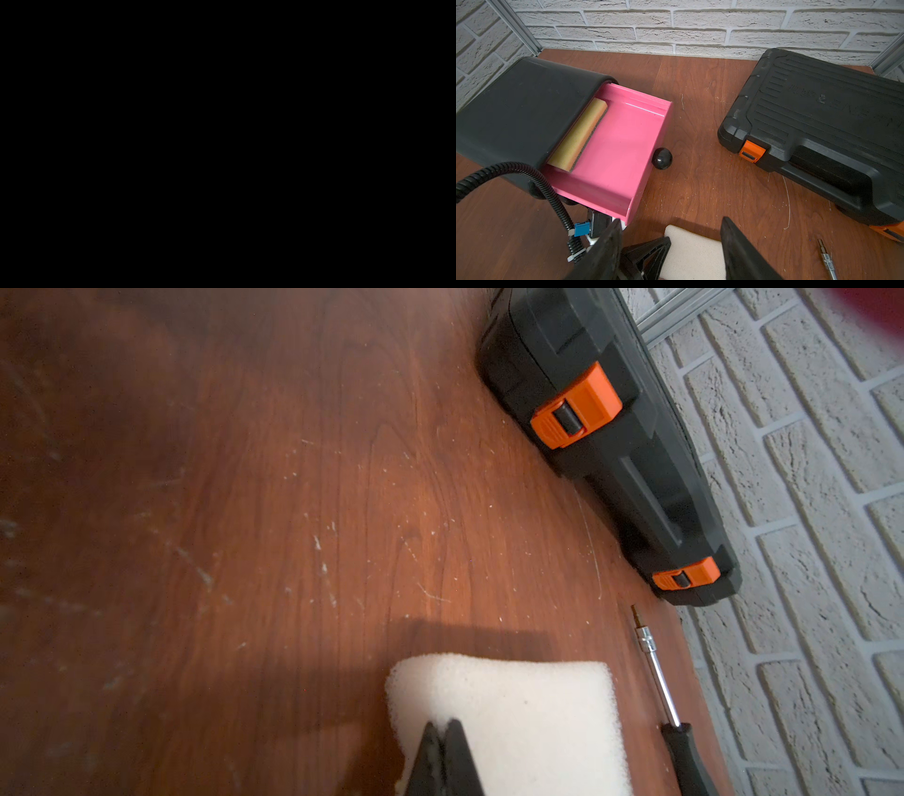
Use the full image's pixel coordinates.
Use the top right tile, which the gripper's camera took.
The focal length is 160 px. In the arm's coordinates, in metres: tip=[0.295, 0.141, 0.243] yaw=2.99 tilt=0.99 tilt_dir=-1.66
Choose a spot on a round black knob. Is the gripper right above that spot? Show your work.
Round black knob: pixel (662, 157)
Spot straight below the gripper: (684, 232)
Gap right in the image ~ -0.027 m
Gap up in the image ~ 0.090 m
Image right, in the arm's axes = (cos(yaw), sin(yaw)) = (cos(2.99), sin(2.99)) = (-0.989, 0.151)
Image up, in the arm's axes = (-sin(yaw), cos(yaw)) = (-0.151, -0.989)
Move = gap right * image right + gap up * image up = -0.027 * (-0.989, 0.151) + 0.090 * (-0.151, -0.989) = (0.013, -0.093) m
New position = tip + move = (0.295, 0.141) + (0.013, -0.093) = (0.308, 0.048) m
Distance to move = sqrt(0.013**2 + (-0.093)**2) = 0.094 m
Lined up (within 0.02 m)? 0.094 >= 0.02, so no
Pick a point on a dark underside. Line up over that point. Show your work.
Dark underside: pixel (577, 135)
Spot straight below the gripper: (684, 232)
Gap right in the image ~ -0.146 m
Gap up in the image ~ 0.111 m
Image right, in the arm's axes = (cos(yaw), sin(yaw)) = (cos(2.99), sin(2.99)) = (-0.989, 0.151)
Image up, in the arm's axes = (-sin(yaw), cos(yaw)) = (-0.151, -0.989)
Move = gap right * image right + gap up * image up = -0.146 * (-0.989, 0.151) + 0.111 * (-0.151, -0.989) = (0.128, -0.132) m
New position = tip + move = (0.295, 0.141) + (0.128, -0.132) = (0.423, 0.009) m
Distance to move = sqrt(0.128**2 + (-0.132)**2) = 0.184 m
Lined up before the move (within 0.02 m)? 0.184 >= 0.02, so no
